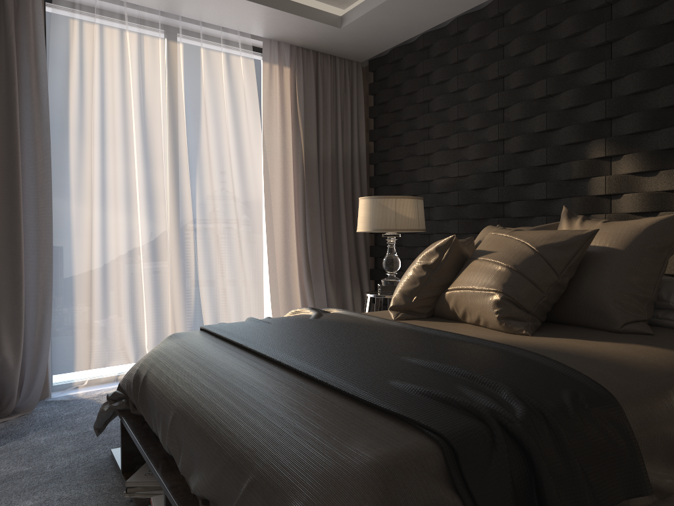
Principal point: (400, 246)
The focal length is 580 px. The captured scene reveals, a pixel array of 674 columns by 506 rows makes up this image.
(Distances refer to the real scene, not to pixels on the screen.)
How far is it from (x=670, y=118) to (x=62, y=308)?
3.58 m

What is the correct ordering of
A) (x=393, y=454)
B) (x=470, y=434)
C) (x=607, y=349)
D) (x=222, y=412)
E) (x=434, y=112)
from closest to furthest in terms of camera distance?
(x=393, y=454)
(x=470, y=434)
(x=222, y=412)
(x=607, y=349)
(x=434, y=112)

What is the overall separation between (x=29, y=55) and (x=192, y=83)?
1.00 metres

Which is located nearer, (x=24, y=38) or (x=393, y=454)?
(x=393, y=454)

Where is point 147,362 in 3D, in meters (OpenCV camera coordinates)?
(-1.02, 0.46, 2.32)

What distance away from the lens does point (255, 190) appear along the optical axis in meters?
4.42

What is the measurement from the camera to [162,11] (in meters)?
3.97

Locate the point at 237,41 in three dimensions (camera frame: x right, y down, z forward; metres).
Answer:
(-1.21, -1.52, 4.29)

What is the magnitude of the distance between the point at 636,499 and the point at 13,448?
8.98 feet

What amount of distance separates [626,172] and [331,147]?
261 centimetres

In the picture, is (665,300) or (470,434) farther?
(665,300)

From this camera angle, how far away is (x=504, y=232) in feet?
8.16

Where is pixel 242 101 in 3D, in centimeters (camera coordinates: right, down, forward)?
(-118, -109, 431)

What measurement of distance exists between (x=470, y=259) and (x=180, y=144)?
8.14ft

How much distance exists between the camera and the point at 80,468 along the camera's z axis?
97.7 inches

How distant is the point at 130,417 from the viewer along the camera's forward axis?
2.33 m

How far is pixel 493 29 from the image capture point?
3.75 metres

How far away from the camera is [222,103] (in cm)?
421

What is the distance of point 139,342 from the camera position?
3820 millimetres

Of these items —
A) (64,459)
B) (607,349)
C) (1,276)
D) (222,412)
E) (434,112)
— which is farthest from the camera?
(434,112)

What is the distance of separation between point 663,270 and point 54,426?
9.99ft

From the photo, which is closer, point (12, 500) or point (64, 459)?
point (12, 500)

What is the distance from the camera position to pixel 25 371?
3.32 meters
